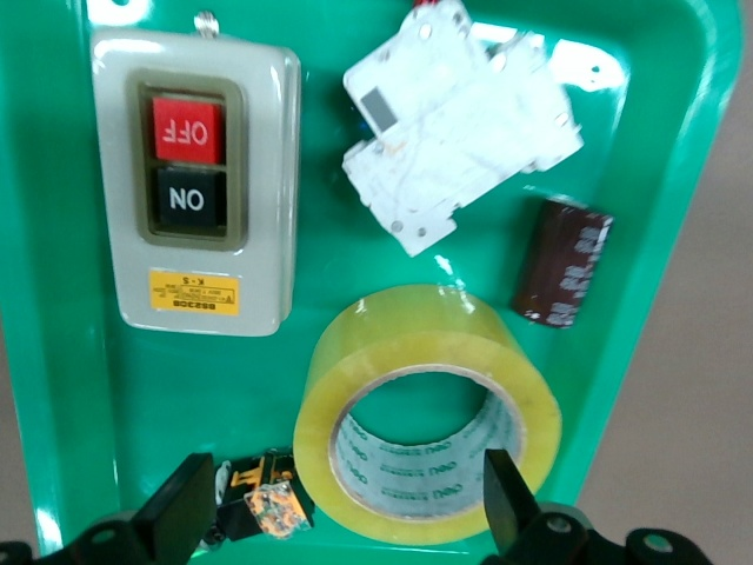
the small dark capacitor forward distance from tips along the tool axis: 26 mm.
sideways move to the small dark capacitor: 84 mm right.
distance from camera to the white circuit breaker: 156 mm.
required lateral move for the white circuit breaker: Right.
